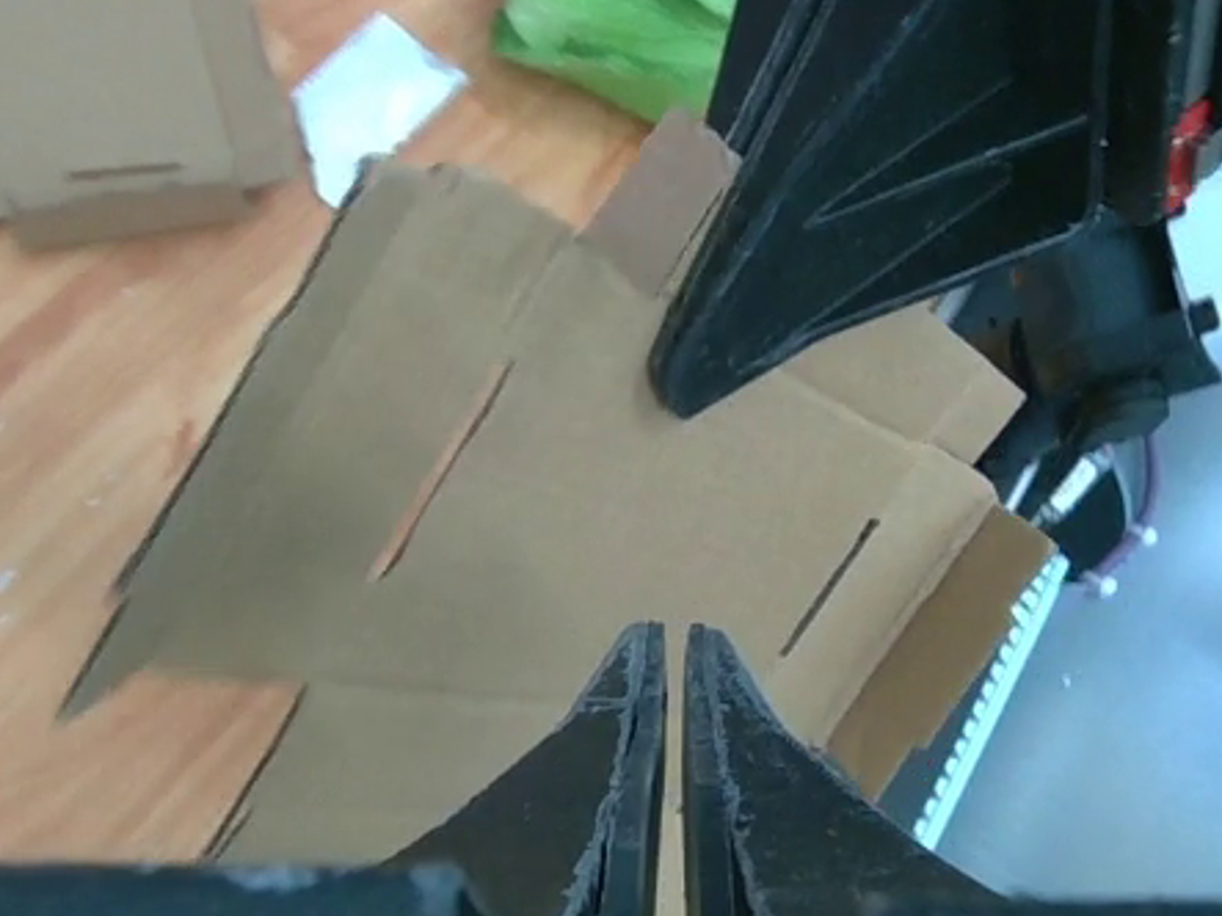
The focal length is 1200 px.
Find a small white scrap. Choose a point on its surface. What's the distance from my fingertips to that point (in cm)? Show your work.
Where the fingertips would meet: at (672, 645), depth ≈ 14.9 cm
Small white scrap: at (382, 86), depth ≈ 51.1 cm
Forward = object depth − fingertip depth = 51.1 − 14.9 = 36.2 cm
Right of the fingertips ≈ -12.8 cm
Down from the fingertips ≈ -19.7 cm
Distance = √(forward² + right² + down²) = √(36.2² + (-12.8)² + (-19.7)²) = 43.2 cm
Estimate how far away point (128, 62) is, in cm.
45.8
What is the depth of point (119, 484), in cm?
41.7
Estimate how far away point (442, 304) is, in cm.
16.3
